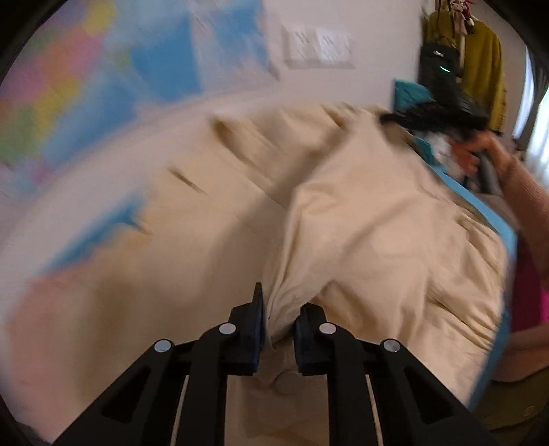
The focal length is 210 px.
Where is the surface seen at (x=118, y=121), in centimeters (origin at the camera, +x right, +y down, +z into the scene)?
(-21.1, -15.5, 19.6)

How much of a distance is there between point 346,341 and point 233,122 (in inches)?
13.00

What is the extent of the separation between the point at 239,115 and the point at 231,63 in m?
0.099

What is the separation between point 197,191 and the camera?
0.269 meters

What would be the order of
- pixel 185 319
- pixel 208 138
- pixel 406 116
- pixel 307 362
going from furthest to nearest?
pixel 208 138 > pixel 406 116 > pixel 185 319 > pixel 307 362

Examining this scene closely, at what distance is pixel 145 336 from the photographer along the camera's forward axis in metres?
0.144

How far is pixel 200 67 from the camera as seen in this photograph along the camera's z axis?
22.4 centimetres

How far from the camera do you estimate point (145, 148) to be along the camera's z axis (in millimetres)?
251

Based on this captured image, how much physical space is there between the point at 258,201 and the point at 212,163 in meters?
0.096

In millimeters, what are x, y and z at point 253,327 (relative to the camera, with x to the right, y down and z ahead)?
(-9, 38, 81)

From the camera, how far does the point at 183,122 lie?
0.877 feet

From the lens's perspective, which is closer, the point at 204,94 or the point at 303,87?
the point at 204,94

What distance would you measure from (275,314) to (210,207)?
195 mm

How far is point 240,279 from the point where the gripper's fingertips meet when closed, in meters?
0.064

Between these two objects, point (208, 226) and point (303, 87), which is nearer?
point (208, 226)

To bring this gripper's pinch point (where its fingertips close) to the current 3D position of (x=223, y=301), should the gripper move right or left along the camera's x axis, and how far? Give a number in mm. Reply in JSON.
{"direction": "left", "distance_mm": 44}

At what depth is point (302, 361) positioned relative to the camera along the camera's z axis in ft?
0.216

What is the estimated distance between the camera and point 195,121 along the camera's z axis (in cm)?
27.8

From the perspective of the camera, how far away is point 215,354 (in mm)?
63

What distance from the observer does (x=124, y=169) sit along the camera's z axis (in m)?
0.243

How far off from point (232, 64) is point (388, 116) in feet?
0.856

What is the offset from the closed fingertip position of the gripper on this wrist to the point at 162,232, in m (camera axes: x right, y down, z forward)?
(-0.133, -0.038, 0.096)

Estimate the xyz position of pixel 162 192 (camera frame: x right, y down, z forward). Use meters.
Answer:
(-0.157, -0.060, 0.262)

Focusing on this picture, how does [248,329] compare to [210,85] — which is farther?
[210,85]

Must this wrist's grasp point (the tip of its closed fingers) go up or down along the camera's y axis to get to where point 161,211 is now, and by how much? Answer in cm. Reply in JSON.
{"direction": "up", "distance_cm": 6.6}

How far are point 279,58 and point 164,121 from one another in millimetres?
236

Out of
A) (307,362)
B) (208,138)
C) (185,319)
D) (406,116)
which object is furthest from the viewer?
(208,138)
